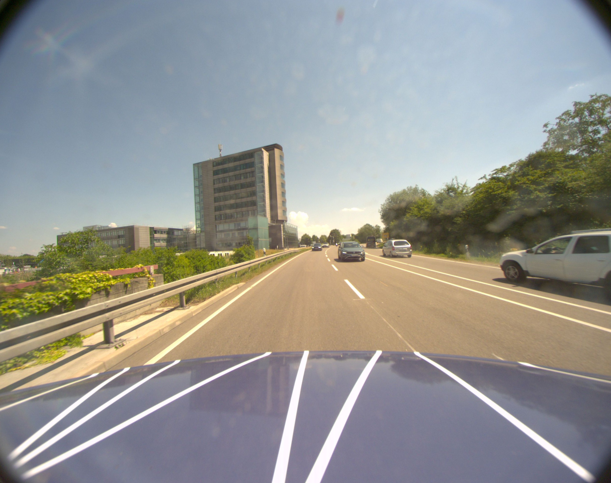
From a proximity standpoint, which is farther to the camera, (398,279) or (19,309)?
(398,279)

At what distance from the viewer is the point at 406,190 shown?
1737 inches

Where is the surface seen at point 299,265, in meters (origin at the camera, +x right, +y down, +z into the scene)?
(-0.52, 1.61, 16.00)

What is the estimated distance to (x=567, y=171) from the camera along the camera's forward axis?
14.4 m

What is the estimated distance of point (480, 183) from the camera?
16378 mm

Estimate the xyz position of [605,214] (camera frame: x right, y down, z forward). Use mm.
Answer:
(18951, -1891, 13589)

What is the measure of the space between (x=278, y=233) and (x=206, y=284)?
2638 inches

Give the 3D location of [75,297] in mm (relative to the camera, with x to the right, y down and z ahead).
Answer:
(-4016, 926, 3723)

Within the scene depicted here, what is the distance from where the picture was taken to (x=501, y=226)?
16.5m

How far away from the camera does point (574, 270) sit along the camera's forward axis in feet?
17.9

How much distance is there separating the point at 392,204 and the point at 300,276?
125 feet

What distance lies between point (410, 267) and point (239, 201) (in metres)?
75.8

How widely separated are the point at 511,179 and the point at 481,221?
400 centimetres

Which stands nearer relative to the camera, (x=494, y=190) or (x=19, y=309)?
(x=19, y=309)

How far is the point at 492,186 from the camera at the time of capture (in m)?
15.9

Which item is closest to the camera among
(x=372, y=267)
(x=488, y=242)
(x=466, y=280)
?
(x=466, y=280)

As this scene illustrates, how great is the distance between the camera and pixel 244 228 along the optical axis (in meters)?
79.5

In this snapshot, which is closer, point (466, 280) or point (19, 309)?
point (19, 309)

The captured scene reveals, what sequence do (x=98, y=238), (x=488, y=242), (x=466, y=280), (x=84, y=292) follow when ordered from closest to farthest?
(x=84, y=292) → (x=466, y=280) → (x=98, y=238) → (x=488, y=242)

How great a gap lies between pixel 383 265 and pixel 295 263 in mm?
6947

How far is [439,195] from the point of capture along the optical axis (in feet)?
87.7

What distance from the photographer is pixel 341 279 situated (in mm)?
9500

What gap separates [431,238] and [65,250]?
3706 cm
